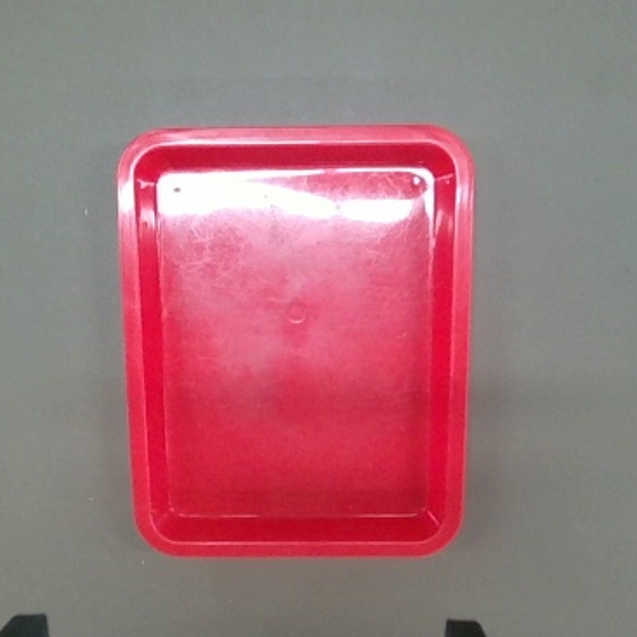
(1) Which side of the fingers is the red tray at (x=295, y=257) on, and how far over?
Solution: 13 millimeters to the right.
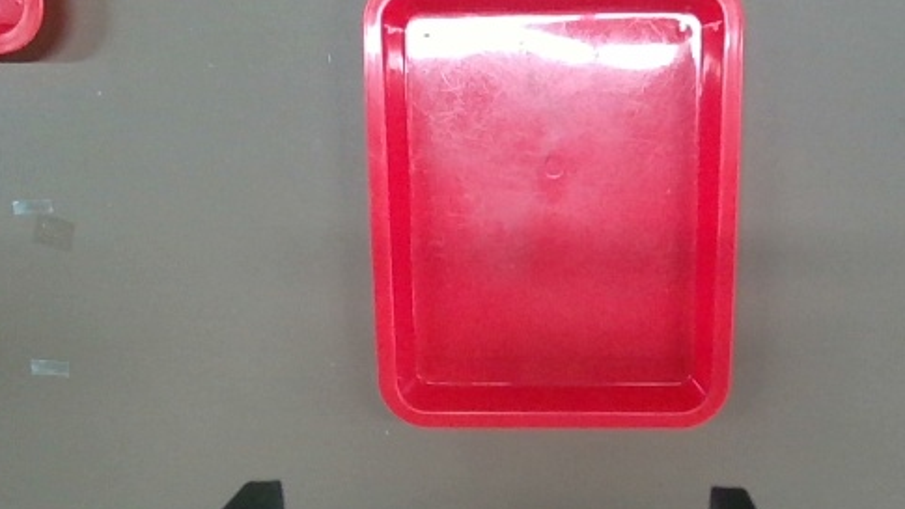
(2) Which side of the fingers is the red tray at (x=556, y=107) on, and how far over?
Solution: 18 millimeters to the right.
